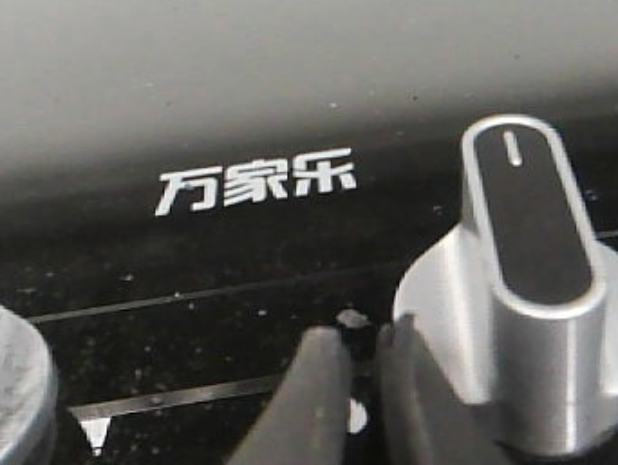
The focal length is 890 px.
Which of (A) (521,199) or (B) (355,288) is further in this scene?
(B) (355,288)

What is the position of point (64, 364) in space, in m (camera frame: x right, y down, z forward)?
(-0.046, 0.024, 0.174)

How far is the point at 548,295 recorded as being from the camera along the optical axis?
11.5cm

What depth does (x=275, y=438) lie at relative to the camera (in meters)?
0.086

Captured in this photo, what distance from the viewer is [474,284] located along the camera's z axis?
13.0 cm

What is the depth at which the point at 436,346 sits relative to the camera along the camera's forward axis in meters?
0.133

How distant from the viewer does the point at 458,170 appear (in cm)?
19.8

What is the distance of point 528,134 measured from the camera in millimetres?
138

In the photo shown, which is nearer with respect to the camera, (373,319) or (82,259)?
(373,319)

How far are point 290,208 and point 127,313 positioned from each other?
41mm

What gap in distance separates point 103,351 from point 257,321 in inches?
1.15

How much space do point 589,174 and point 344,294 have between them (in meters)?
0.061

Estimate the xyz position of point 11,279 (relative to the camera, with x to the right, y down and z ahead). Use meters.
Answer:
(-0.062, 0.009, 0.195)

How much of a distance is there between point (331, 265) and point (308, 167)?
3.5 cm

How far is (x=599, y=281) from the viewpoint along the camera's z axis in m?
0.116

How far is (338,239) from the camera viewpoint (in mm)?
187

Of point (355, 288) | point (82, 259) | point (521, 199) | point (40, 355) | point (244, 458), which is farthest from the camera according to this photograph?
point (82, 259)

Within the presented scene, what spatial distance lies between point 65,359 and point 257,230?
0.046m

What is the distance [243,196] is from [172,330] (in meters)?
0.040

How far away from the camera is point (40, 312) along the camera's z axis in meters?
0.186

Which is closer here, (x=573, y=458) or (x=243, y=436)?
(x=573, y=458)

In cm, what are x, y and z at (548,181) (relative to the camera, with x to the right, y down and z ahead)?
(3.5, -0.7, 13.0)

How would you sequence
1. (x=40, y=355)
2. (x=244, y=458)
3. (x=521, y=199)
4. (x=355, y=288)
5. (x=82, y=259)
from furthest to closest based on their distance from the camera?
(x=82, y=259), (x=355, y=288), (x=40, y=355), (x=521, y=199), (x=244, y=458)
